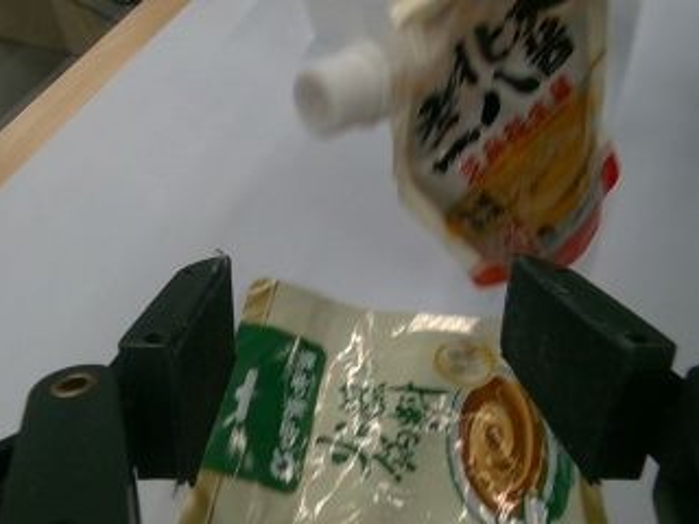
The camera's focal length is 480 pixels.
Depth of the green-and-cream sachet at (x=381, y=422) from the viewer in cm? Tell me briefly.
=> About 22.7 centimetres.
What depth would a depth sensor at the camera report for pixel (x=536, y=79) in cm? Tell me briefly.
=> Pixel (x=536, y=79) sits about 14.6 centimetres away.
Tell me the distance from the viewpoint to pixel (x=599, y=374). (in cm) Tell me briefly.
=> Its depth is about 7.5 centimetres.
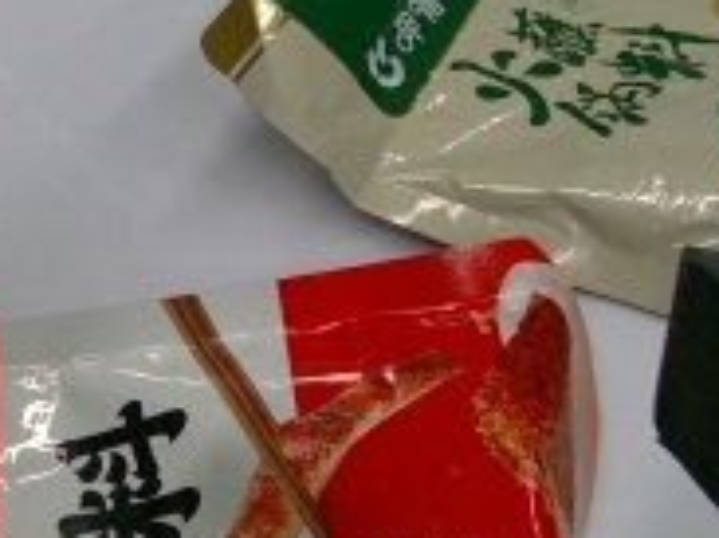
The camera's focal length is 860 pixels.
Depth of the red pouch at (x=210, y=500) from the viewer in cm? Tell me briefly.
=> About 14.8 centimetres.
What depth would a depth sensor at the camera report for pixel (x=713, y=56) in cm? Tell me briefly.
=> Pixel (x=713, y=56) sits about 21.8 centimetres away.
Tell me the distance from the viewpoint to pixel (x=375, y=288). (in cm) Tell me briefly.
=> Its depth is about 17.0 centimetres.
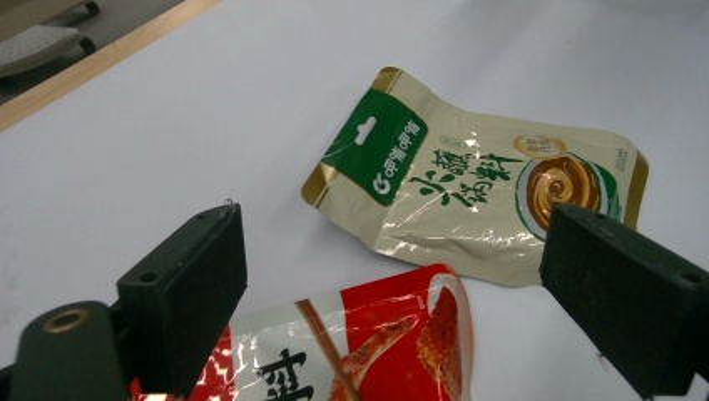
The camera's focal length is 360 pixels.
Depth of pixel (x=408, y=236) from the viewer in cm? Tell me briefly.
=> About 19.9 centimetres.
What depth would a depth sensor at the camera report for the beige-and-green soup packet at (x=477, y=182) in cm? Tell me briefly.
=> The beige-and-green soup packet at (x=477, y=182) sits about 21.4 centimetres away.
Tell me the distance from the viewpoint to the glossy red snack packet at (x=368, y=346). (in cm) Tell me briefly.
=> Its depth is about 15.9 centimetres.
